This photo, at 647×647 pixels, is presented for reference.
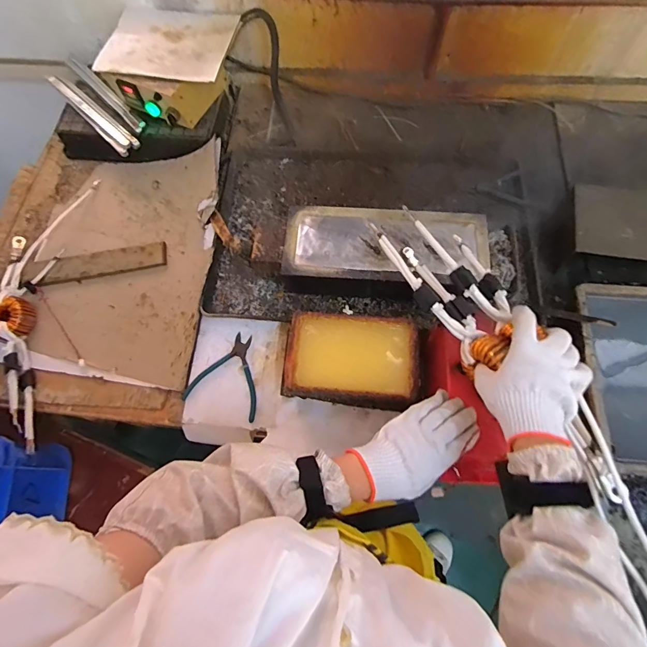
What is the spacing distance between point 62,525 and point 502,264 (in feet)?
2.077

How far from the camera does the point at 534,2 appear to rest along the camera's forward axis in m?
0.748

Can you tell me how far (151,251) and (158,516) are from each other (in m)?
0.583

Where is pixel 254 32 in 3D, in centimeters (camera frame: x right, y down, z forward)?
(-15.7, -66.5, 88.3)

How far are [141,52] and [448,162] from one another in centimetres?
66.6

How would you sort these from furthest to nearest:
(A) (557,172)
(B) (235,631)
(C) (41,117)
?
(C) (41,117)
(A) (557,172)
(B) (235,631)

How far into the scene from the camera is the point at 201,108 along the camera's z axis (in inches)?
32.26

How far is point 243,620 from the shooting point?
0.211 meters

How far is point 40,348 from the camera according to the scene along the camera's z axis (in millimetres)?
722

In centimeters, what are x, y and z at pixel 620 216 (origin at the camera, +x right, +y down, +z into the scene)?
(51.0, -18.4, 66.4)

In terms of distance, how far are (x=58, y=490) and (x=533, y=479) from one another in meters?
0.763

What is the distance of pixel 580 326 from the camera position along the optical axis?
24.26 inches

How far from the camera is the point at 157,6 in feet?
2.704

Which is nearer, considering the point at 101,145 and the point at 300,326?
the point at 300,326

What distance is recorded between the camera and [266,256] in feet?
2.197

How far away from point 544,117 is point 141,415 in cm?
106.2

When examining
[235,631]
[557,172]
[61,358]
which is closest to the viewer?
[235,631]

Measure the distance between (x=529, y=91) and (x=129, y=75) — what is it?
2.852ft

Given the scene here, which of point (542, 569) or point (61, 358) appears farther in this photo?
point (61, 358)

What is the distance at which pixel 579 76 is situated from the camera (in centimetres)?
87.3

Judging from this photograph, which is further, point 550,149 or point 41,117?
point 41,117

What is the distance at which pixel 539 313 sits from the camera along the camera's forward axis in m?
0.663

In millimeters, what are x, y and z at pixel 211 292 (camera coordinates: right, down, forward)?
(-208, -57, 719)
